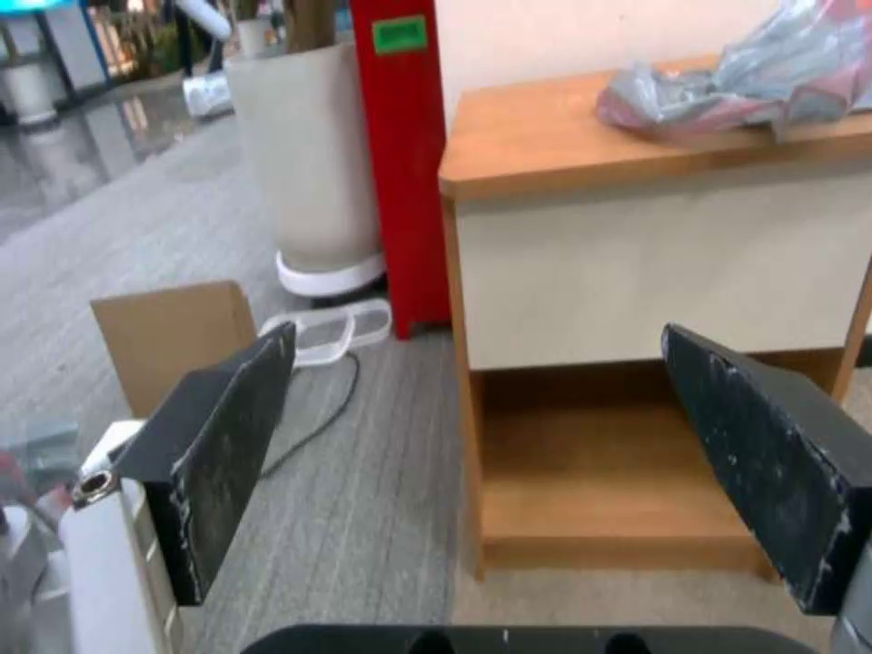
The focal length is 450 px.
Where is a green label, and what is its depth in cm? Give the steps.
Position in the image: (398, 34)
Edge pixels: (373, 39), (426, 31)
Size in pixels = √((426 - 373)² + (39 - 31)²) = 54 px
Actual size ≈ 9.8 cm
Distance from the camera = focal length × actual size / size in pixels = 450 × 9.8 / 54 = 81.7 cm
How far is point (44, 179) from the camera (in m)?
2.889
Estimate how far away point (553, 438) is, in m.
0.690
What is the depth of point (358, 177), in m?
1.042
